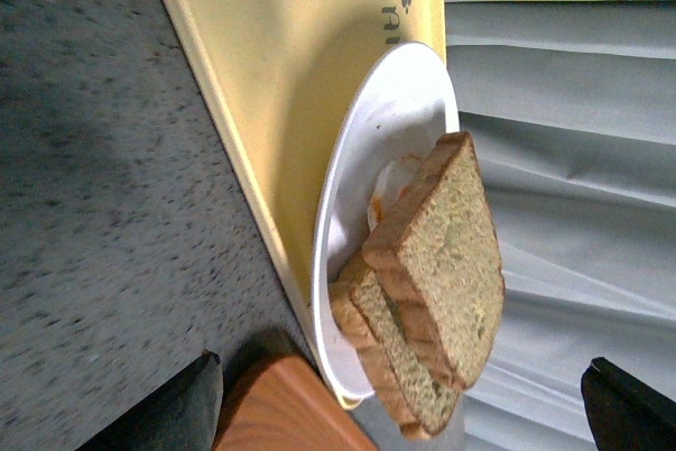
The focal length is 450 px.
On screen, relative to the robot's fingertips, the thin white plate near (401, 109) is higher.
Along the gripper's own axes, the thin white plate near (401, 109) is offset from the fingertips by 18 millimetres to the right, 22 millimetres up and 205 millimetres forward.
